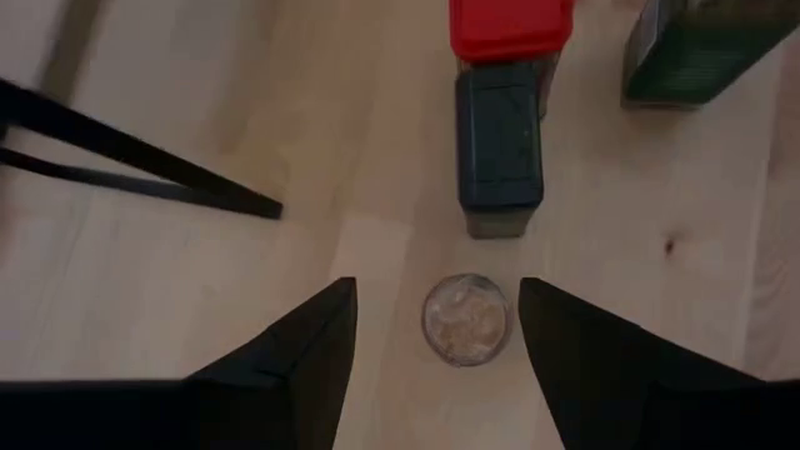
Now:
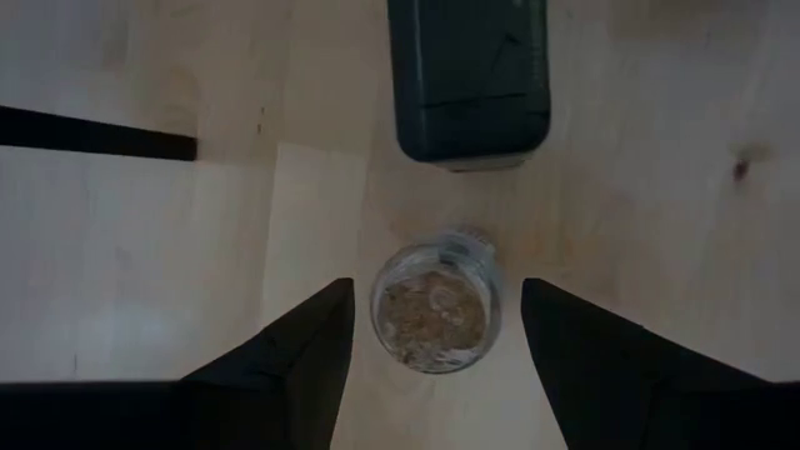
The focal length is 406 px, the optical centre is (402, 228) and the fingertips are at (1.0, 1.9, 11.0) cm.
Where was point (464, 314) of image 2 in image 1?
[490, 315]
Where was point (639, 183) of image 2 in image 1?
[602, 253]
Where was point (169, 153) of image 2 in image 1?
[266, 211]
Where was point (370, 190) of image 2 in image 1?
[412, 251]
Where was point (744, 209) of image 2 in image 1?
[673, 276]
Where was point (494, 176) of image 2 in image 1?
[502, 246]
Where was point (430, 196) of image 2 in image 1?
[456, 258]
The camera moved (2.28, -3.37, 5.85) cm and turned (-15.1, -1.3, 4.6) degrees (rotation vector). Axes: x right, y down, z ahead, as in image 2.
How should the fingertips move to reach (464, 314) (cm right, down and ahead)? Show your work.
Same point in image 1: (490, 315)
Lens distortion: small
Without the rotation = (490, 315) rotated by (15.1, 1.3, -4.6) degrees = (500, 199)
Shift in y = 199 - 314 = -115 px
Pixels from centre = 199 - 228 = -29 px
Depth = (focal length × move down - pixels from centre × move ahead) / shift = (406 × (-3.37) - (-29) × 5.85) / (-115) = (-1368.22 - (-169.65)) / (-115) = -1198.57 / (-115) = 10.4 cm
Right of the camera = (x - centre x) × depth / focal length = (464 - 402) × 10.4 / 406 = 1.6 cm
Down from the camera = (y - centre y) × depth / focal length = (314 - 228) × 10.4 / 406 = 2.2 cm
Offset = (right, down, depth) - fingertips = (1.6, 2.2, 10.4) - (1.0, 1.9, 11.0) = (0.6, 0.3, -0.6) cm
If I closed now, would that point be between the fingertips? yes
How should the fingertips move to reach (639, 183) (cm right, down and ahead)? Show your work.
Same point in image 1: (602, 253)
Lens distortion: small
Without the rotation = (602, 253) rotated by (15.1, 1.3, -4.6) degrees = (616, 127)
Shift in y = 127 - 183 = -56 px
Pixels from centre = 127 - 228 = -101 px
Depth = (focal length × move down - pixels from centre × move ahead) / shift = (406 × (-3.37) - (-101) × 5.85) / (-56) = (-1368.22 - (-590.85)) / (-56) = -777.37 / (-56) = 13.9 cm
Right of the camera = (x - centre x) × depth / focal length = (639 - 402) × 13.9 / 406 = 8.1 cm
Down from the camera = (y - centre y) × depth / focal length = (183 - 228) × 13.9 / 406 = -1.5 cm
Offset = (right, down, depth) - fingertips = (8.1, -1.5, 13.9) - (1.0, 1.9, 11.0) = (7.1, -3.4, 2.9) cm
If I closed now, would that point be between the fingertips? no
